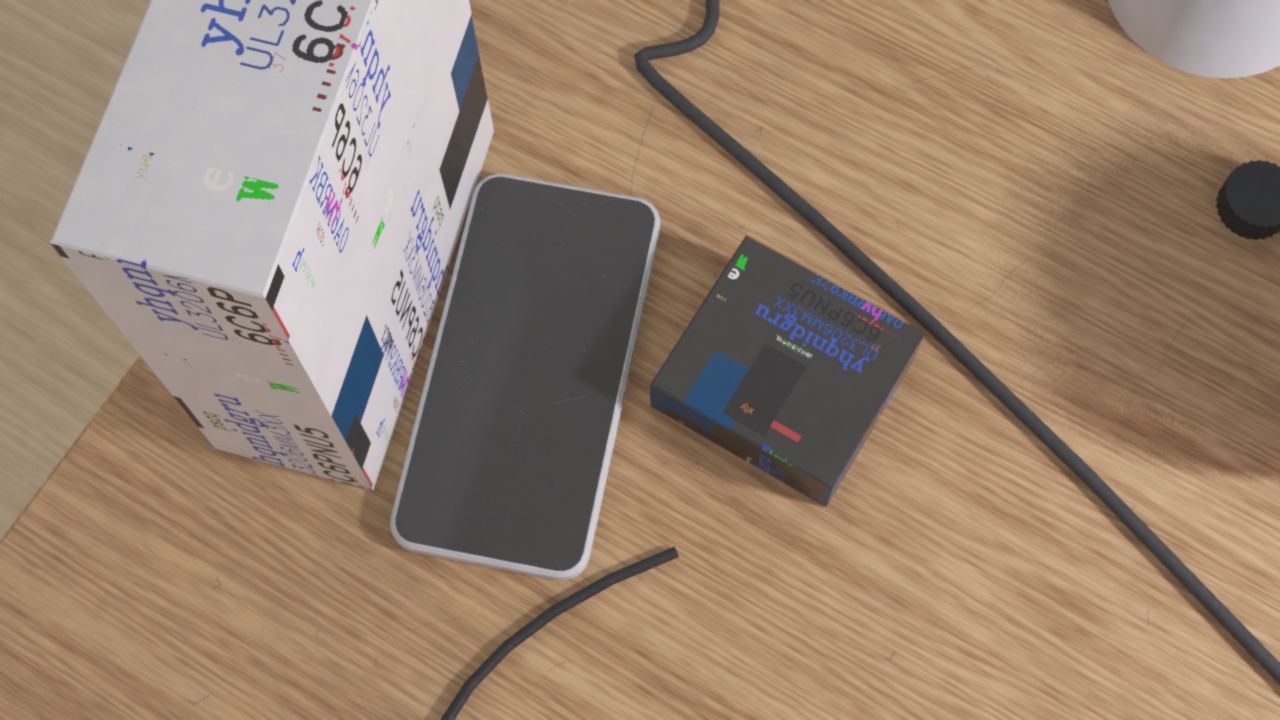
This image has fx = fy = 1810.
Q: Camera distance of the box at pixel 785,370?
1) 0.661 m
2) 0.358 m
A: 1
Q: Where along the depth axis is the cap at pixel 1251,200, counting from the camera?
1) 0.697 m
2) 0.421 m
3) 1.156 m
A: 1
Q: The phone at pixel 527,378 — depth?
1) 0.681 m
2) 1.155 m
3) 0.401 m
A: 1
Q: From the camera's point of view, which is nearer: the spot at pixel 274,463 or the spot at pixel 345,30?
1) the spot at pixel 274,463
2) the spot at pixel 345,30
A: 2
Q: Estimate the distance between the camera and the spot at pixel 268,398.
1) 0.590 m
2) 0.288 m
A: 1
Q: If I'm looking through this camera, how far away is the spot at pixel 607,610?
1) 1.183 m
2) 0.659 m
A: 2
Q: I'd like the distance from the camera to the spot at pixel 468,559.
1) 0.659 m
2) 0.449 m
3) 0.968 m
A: 1
